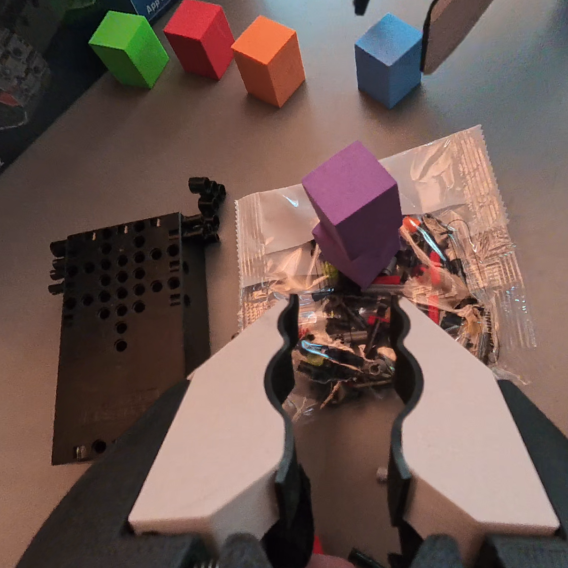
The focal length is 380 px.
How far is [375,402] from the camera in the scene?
0.503 feet

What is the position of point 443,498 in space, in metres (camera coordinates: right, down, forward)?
(0.028, 0.037, 0.057)

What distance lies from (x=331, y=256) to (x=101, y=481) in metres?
0.116

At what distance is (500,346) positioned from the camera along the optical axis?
146 millimetres

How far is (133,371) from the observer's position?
0.164 m

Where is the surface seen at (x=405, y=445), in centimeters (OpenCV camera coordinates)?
(2.5, 3.2, 6.8)

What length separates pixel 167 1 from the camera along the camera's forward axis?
11.32 inches

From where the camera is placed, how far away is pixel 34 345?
213 millimetres

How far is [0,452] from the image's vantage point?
0.194 metres

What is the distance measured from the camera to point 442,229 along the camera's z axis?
0.566 ft

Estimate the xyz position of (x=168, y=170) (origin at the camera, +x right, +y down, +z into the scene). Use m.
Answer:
(-0.060, -0.060, 0.238)

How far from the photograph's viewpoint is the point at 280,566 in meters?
0.133

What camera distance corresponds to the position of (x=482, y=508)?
0.178ft
